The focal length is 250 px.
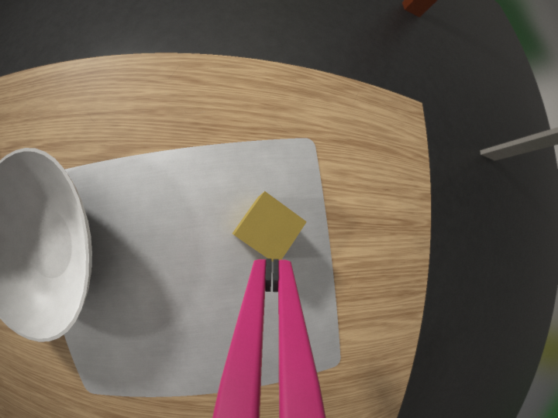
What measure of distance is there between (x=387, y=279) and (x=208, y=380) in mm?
220

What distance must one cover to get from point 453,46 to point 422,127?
2286mm

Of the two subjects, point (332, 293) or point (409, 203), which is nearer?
point (332, 293)

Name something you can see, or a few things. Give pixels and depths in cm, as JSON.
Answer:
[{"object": "bowl", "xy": [41, 246], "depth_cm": 17.1}, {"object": "block", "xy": [269, 227], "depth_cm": 18.7}]

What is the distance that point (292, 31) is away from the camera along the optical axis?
114.9cm

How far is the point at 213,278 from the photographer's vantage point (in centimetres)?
21.4

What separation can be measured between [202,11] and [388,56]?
1.159 metres

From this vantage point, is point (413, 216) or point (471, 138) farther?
point (471, 138)

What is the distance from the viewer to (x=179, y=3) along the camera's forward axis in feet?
3.342

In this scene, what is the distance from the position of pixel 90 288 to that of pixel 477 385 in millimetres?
2776

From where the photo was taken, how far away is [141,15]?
0.966 metres

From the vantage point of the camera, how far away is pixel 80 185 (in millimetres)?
190

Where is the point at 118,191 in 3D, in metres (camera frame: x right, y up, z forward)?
(-0.149, 0.016, 0.199)

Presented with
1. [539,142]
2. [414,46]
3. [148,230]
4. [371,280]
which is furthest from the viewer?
[414,46]

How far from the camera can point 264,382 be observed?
0.215 meters

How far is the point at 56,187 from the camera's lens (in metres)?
0.171

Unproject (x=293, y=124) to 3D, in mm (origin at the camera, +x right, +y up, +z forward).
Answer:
(14, 85, 241)

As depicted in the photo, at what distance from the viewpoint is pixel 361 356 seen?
9.49 inches
